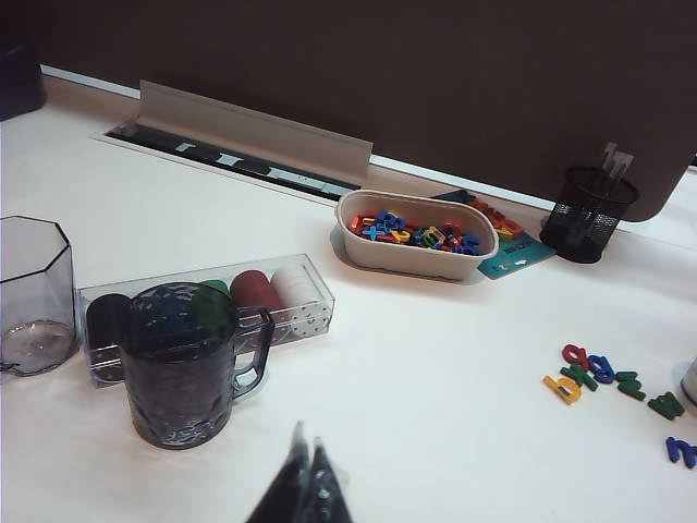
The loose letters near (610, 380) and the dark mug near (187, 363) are 40.2cm apart.
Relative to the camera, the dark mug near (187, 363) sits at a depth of 30.6cm.
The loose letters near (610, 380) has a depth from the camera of 48.9cm.
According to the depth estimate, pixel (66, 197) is 58.1cm from the camera.
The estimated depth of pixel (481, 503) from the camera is 36.9cm.
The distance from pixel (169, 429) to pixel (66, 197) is 36.8cm.
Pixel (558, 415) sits 44.8cm from the camera.
